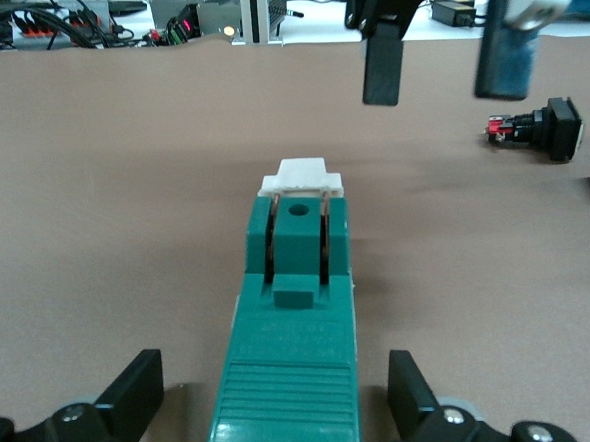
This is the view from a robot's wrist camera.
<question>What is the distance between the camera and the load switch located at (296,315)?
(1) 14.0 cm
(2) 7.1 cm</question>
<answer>1</answer>
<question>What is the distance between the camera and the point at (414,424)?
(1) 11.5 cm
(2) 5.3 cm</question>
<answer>1</answer>
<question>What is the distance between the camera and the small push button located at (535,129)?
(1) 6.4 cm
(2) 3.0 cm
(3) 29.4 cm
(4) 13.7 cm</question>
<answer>3</answer>
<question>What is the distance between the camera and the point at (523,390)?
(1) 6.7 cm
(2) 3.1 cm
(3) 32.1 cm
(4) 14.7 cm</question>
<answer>4</answer>
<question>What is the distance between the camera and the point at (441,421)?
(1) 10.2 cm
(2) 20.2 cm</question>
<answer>1</answer>
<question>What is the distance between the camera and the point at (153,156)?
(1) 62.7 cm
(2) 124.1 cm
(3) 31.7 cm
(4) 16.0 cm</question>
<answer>3</answer>
